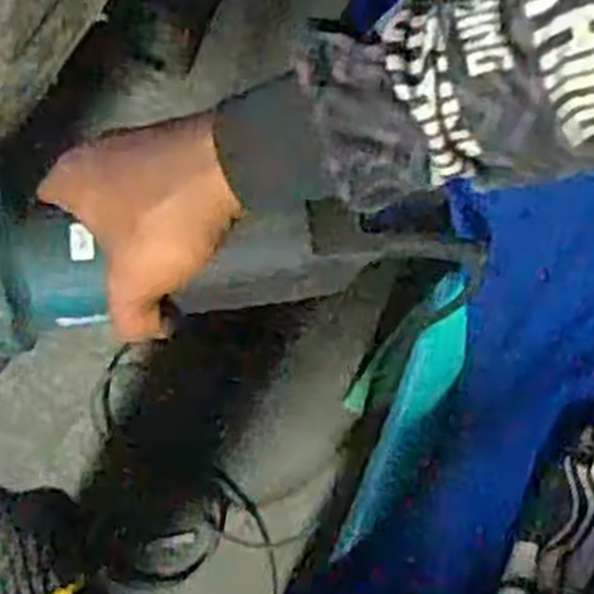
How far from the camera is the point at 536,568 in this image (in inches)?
15.66

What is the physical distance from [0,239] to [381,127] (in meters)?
0.175

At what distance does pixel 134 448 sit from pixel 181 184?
1.763 ft

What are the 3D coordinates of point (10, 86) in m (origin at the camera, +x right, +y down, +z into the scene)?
(-0.178, -0.131, 0.611)

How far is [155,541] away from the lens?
85.8 centimetres

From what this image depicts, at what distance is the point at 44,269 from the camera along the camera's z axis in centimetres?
44.4

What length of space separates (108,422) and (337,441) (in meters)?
0.216

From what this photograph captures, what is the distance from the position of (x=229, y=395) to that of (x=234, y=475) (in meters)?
0.079

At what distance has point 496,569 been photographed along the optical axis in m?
0.411

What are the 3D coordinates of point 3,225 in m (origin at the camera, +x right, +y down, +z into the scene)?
(-0.135, -0.033, 0.444)

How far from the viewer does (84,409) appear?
35.70 inches

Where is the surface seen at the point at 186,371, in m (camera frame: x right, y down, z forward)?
(-0.107, 0.072, 0.944)

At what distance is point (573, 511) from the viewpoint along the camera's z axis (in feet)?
1.333

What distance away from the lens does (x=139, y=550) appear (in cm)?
85.0

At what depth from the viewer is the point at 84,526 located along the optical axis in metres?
0.852

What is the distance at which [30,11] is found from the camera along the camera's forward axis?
0.627 meters
